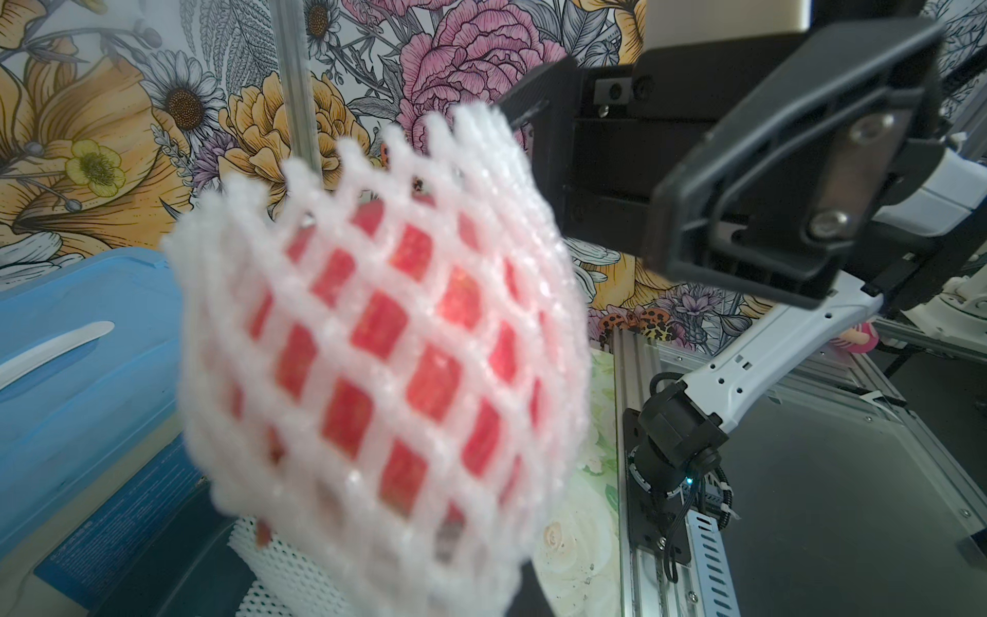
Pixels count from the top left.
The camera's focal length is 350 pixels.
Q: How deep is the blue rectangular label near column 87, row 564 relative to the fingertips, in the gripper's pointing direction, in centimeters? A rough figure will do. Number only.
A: 10
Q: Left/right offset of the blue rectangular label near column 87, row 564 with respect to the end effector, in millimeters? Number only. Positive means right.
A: -317
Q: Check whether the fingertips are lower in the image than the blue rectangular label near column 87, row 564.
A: no
